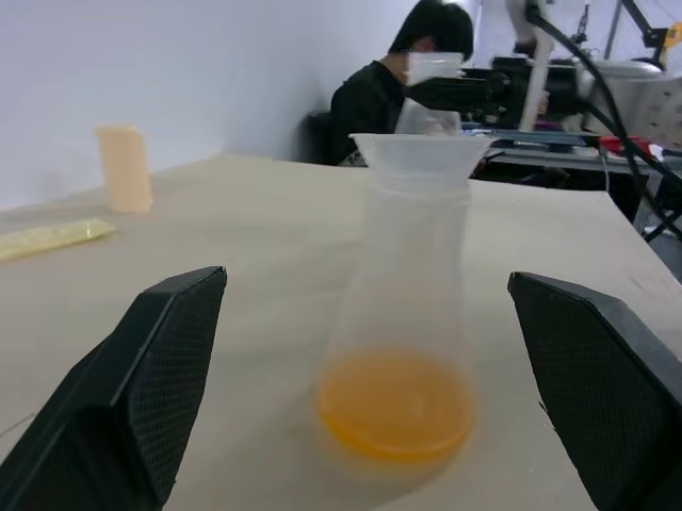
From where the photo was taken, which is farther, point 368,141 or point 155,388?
point 368,141

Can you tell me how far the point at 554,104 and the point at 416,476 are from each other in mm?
273

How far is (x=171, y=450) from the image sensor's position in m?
0.069

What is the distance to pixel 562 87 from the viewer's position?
0.299 meters

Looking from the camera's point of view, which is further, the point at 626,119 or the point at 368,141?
the point at 626,119

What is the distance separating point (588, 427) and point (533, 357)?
23 mm

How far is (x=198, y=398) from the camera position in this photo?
0.082 meters

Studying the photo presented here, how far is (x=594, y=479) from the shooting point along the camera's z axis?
69 millimetres

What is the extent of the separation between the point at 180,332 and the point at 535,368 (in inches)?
2.91

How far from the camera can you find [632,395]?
6.1cm

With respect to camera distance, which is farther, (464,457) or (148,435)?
(464,457)

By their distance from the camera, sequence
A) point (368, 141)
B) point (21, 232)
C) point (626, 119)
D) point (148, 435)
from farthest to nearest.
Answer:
point (21, 232) > point (626, 119) > point (368, 141) > point (148, 435)

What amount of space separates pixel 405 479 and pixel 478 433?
0.048 metres

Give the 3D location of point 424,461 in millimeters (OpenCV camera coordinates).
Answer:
(40, 95, 192)

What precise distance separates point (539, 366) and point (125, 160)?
53.3 cm

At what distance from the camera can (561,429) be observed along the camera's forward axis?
7.9 centimetres

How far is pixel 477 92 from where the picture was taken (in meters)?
0.302

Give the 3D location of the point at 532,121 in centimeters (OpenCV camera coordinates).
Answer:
(14.1, -9.8, 30.1)

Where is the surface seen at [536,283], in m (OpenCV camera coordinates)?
(0.044, 0.006, 0.092)

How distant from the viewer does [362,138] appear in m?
0.165

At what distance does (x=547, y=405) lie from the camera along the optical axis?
0.280 feet

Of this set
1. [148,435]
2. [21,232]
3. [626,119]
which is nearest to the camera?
[148,435]

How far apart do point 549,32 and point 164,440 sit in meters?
0.333
